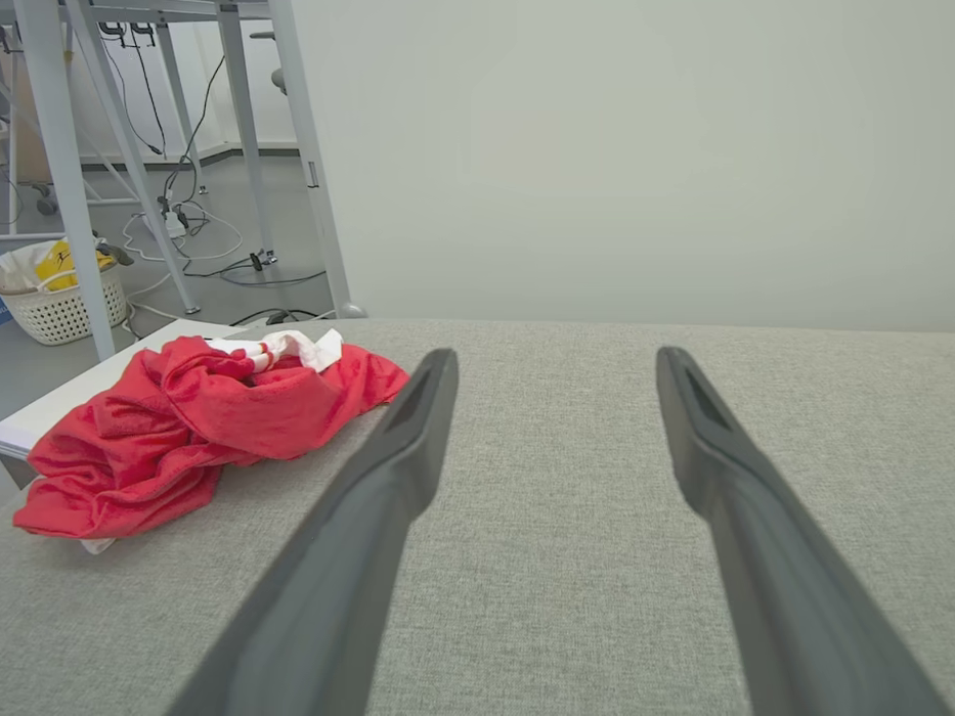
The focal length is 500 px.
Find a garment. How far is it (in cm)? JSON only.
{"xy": [207, 407], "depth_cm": 24.6}
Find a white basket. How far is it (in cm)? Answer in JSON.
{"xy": [48, 310], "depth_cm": 108.7}
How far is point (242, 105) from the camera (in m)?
1.306
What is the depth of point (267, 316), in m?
1.235
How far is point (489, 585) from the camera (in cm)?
23.9
